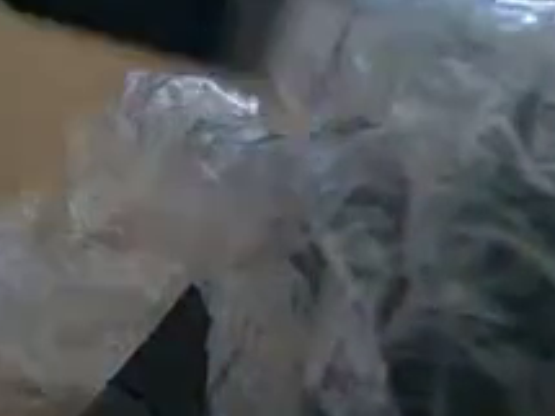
Please report the distance between the lens and the spot at pixel (205, 365). Round it.
Roughly 8 centimeters from the viewpoint.

I want to know how far the spot at pixel (210, 329) is from the camera. Round it.
Looks like 9 centimeters.

Let me know whether the spot at pixel (187, 381) is farther from the camera than 3 centimeters. Write 1 for yes and 0 for no.
1

Give me the depth of the spot at pixel (148, 344). Round it.
Maybe 8 centimeters.

